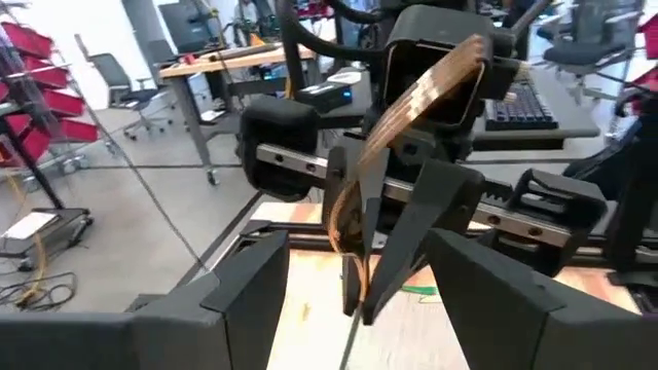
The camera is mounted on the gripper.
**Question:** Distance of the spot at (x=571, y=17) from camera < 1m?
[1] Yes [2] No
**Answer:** 2

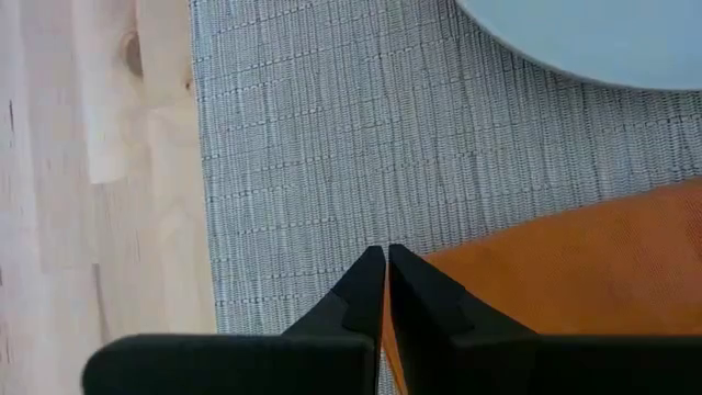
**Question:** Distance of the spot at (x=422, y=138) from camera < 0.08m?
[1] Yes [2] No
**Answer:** 2

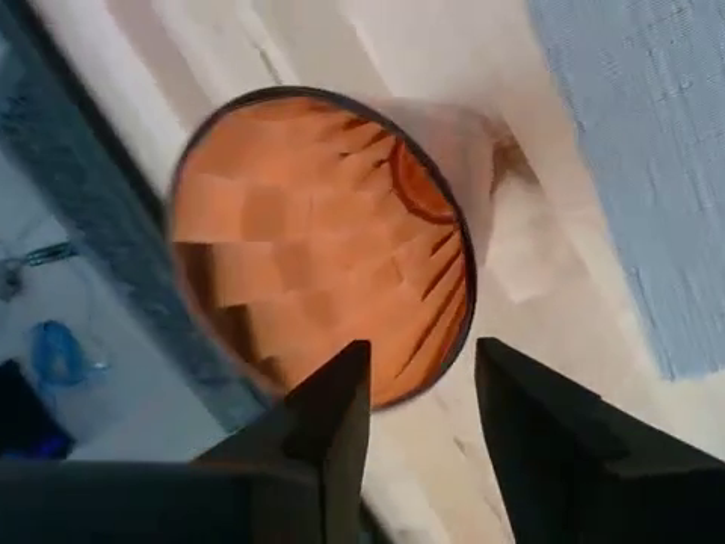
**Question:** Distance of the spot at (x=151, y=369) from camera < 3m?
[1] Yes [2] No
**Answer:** 1

